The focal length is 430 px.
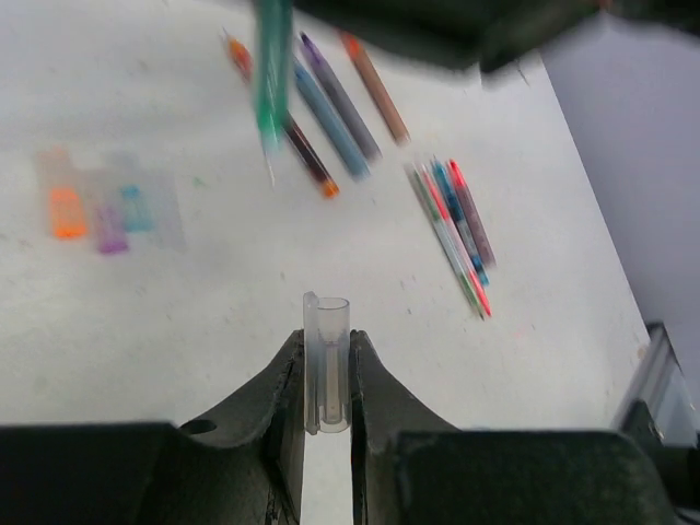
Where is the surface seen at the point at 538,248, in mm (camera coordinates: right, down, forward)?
(201, -19, 470)

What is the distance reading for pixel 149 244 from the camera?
20.7 cm

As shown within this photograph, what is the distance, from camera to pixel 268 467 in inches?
2.39

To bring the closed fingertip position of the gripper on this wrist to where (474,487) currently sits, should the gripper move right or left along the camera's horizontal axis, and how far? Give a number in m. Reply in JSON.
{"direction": "right", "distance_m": 0.017}

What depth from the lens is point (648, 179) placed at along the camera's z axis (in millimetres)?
613

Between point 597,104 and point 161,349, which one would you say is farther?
point 597,104

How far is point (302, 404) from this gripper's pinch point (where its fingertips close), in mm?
46

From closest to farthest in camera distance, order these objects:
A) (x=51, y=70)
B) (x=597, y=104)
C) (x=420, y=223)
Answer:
(x=51, y=70), (x=420, y=223), (x=597, y=104)

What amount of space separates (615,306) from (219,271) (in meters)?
0.55

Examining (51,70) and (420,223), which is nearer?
(51,70)

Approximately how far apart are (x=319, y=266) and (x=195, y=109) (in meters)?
0.12

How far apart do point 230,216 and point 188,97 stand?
71mm

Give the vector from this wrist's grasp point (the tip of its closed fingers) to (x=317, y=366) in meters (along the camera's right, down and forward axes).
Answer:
(-0.004, 0.006, -0.018)

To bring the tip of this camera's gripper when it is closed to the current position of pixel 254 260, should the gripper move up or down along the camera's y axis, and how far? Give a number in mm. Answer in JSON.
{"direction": "up", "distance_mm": 27}

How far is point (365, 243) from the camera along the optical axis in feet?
0.99

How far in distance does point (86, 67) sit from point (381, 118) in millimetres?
207

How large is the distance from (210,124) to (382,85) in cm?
15.7

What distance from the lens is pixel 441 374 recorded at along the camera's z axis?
12.65 inches

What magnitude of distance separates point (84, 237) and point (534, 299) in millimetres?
395

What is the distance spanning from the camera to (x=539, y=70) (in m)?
0.60

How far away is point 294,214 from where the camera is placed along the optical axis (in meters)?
0.27

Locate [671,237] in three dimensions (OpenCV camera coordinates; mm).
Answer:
(461, -41, 618)

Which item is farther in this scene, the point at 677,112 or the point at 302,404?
the point at 677,112

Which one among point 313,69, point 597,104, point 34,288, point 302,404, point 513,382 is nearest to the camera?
point 302,404

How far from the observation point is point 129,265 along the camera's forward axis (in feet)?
0.66

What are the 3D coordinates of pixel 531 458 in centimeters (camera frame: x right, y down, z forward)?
(1.3, 1.5, 3.3)

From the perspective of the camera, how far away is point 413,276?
1.075 ft
